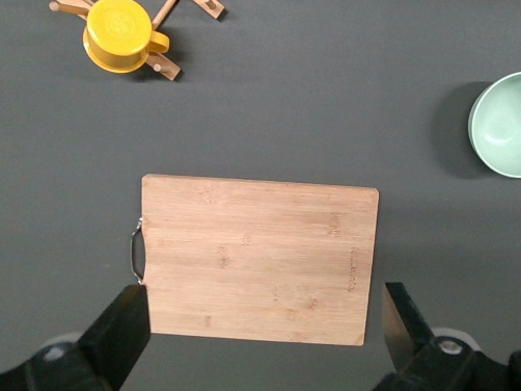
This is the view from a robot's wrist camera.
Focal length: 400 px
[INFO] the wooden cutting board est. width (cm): 32.4
